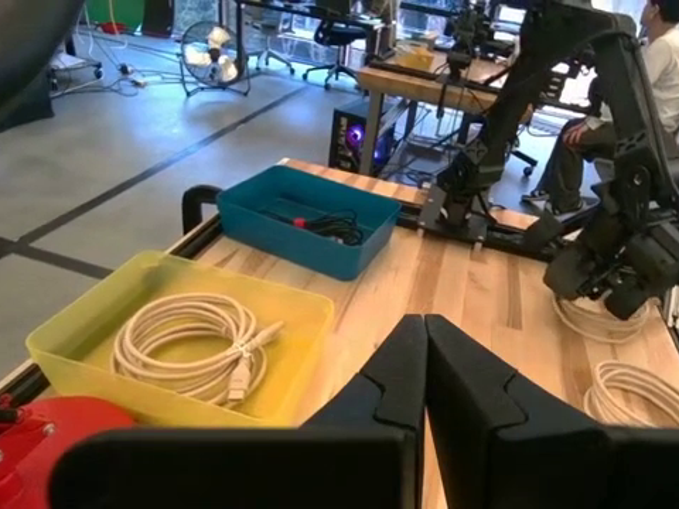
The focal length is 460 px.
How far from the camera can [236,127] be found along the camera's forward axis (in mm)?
3571

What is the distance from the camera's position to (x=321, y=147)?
11.186ft

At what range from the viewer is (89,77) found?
3945 mm

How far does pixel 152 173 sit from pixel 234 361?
2580mm

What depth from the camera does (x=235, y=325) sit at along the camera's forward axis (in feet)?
1.788

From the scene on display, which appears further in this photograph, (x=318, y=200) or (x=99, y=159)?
(x=99, y=159)

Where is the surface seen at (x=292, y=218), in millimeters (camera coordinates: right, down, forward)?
(-82, -64, 829)

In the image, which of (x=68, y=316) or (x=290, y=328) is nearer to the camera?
(x=68, y=316)

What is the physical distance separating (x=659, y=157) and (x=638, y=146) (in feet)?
0.086

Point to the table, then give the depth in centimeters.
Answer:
[459,300], 67.2 centimeters

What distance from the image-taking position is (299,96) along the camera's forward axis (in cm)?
441.8

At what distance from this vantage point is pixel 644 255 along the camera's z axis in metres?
0.514

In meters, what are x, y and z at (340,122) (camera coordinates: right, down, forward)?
(0.010, -0.749, 2.615)

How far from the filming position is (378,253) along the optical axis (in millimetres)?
755

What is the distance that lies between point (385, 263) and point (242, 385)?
0.341 m

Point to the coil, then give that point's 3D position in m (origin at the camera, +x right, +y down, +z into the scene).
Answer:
[604, 317], at (0.394, 0.094, 0.643)

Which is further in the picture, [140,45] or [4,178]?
[140,45]

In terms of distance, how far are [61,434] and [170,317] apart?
0.527 ft

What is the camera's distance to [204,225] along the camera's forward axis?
740 mm
